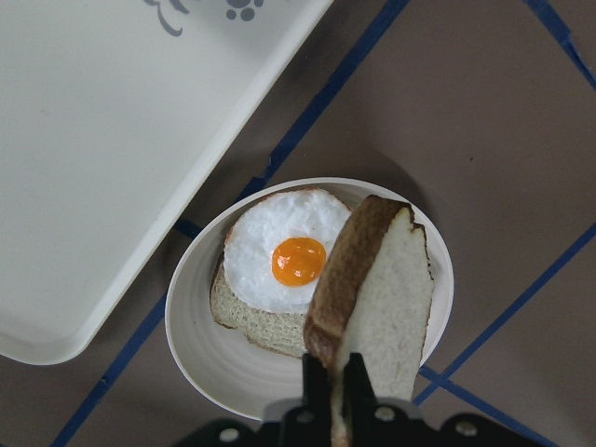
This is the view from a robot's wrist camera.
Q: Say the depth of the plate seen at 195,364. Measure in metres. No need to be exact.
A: About 0.30 m.
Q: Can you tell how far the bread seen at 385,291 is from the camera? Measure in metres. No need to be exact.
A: The camera is 0.17 m from the bread seen at 385,291.
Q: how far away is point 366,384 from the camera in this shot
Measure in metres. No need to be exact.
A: The depth is 0.13 m.
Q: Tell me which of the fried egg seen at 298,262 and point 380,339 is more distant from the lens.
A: The fried egg seen at 298,262 is the more distant one.
